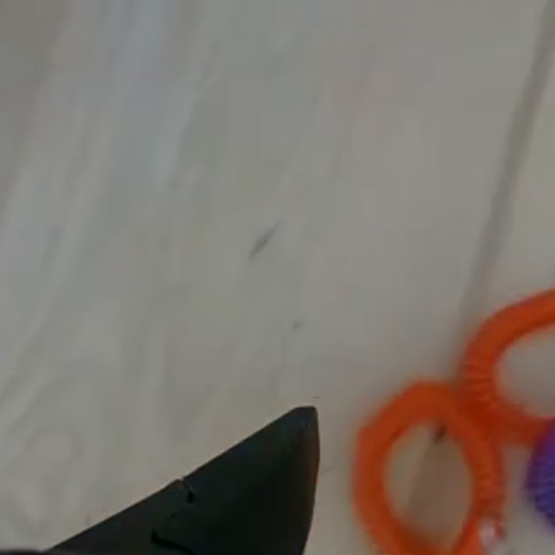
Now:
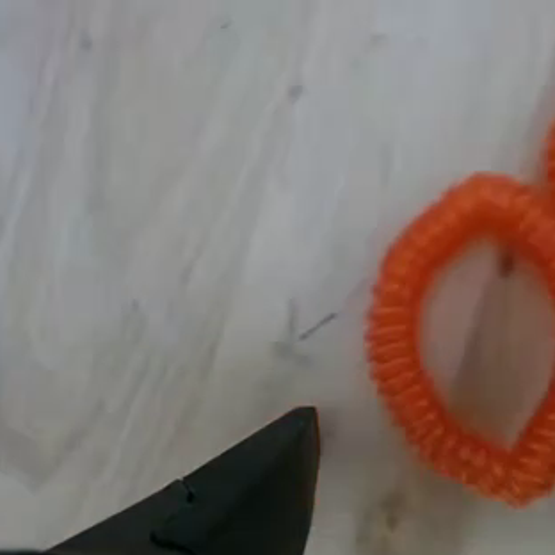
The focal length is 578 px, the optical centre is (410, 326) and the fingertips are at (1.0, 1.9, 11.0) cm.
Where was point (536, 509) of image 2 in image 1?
out of view
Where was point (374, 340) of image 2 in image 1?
[353, 486]
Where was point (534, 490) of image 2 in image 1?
out of view
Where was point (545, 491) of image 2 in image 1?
out of view
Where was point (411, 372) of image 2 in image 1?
[378, 506]
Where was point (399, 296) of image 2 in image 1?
[369, 457]
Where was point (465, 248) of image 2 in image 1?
[411, 427]
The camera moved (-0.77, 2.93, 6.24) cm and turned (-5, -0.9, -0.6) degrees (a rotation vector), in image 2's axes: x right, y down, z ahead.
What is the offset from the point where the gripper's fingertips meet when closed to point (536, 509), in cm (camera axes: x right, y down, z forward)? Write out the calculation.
Same point in image 1: out of view, so can't triangulate
Depth by eye ≈ 11.5 cm
Right of the camera = (x − centre x) × depth ÷ focal length = (536 − 410) × 11.5 ÷ 578 = 2.5 cm
Down from the camera = (y − centre y) × depth ÷ focal length = (509 − 326) × 11.5 ÷ 578 = 3.6 cm
Offset = (right, down, depth) − fingertips = (2.5, 3.6, 11.5) − (1.0, 1.9, 11.0) = (1.5, 1.7, 0.5) cm
Between the fingers? no
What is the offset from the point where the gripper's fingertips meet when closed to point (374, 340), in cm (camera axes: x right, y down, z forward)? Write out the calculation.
Same point in image 1: (353, 486)
Lens distortion: small
Corrected for the turn = (353, 486) rotated by (5, 0.9, 0.6) degrees = (362, 432)
Shift in y = 432 − 340 = 92 px
Pixels from centre = 432 − 326 = 106 px
Depth = (focal length × move down − pixels from centre × move ahead) ÷ shift = (578 × 2.93 − 106 × 6.24) ÷ 92 = (1693.54 − 661.44) ÷ 92 = 1032.1 ÷ 92 = 11.2 cm
Right of the camera = (x − centre x) × depth ÷ focal length = (374 − 410) × 11.2 ÷ 578 = -0.7 cm
Down from the camera = (y − centre y) × depth ÷ focal length = (340 − 326) × 11.2 ÷ 578 = 0.3 cm
Offset = (right, down, depth) − fingertips = (-0.7, 0.3, 11.2) − (1.0, 1.9, 11.0) = (-1.7, -1.6, 0.2) cm
Between the fingers? maybe
